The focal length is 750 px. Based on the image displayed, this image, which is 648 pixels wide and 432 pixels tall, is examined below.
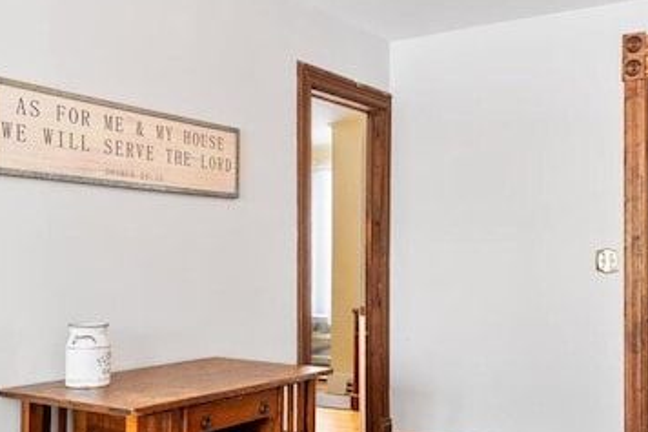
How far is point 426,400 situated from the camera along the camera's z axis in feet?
14.1

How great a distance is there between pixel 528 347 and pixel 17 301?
8.26 ft

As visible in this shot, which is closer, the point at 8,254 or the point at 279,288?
the point at 8,254

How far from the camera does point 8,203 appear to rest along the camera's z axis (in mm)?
2612

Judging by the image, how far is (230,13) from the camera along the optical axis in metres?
3.52

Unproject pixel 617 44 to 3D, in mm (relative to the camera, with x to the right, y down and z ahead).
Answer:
(1505, -879, 3775)

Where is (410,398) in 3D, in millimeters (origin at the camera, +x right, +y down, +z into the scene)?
(511, 1081, 4362)

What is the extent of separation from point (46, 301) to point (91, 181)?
18.2 inches

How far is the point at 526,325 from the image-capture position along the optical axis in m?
3.94

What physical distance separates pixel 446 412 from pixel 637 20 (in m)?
2.35

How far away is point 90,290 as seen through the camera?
2.84m

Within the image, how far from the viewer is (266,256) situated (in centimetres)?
361

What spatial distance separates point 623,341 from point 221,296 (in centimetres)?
199

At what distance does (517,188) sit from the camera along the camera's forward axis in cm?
403

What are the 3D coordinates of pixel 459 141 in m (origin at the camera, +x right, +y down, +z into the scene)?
(0.78, -0.43, 4.28)

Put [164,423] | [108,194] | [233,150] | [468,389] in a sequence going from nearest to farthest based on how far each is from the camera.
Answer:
[164,423]
[108,194]
[233,150]
[468,389]

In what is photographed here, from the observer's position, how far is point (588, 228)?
12.3ft

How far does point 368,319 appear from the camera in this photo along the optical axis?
4.49 metres

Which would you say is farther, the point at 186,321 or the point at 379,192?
the point at 379,192

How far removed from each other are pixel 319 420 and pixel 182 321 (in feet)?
8.95

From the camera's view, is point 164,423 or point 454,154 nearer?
point 164,423

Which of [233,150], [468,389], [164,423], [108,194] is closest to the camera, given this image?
[164,423]

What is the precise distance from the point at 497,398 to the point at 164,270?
1.99 meters
